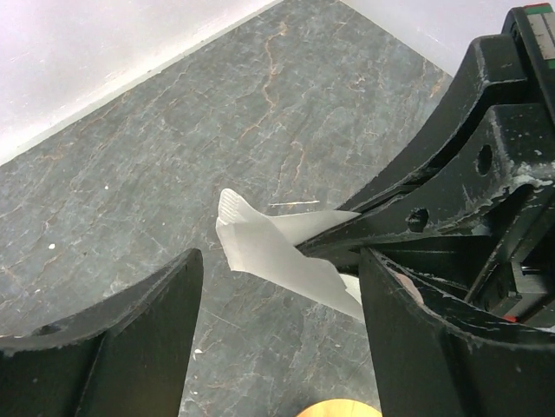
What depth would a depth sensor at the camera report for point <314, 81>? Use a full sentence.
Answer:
The distance between the camera and point <314, 81> comes out to 608 mm.
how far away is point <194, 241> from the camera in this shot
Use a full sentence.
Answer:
The scene depth at point <194, 241> is 477 mm.
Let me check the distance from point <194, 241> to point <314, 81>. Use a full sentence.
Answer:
A string stretched from point <194, 241> to point <314, 81> would measure 325 mm.
